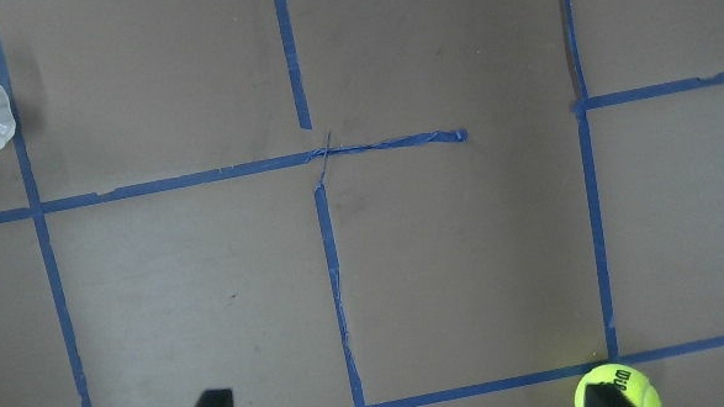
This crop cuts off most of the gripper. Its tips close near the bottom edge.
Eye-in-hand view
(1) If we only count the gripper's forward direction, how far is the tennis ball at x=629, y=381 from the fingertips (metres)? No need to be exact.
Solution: 0.32 metres
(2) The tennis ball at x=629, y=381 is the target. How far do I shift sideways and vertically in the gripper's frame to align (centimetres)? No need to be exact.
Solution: 21 centimetres to the right / 14 centimetres down
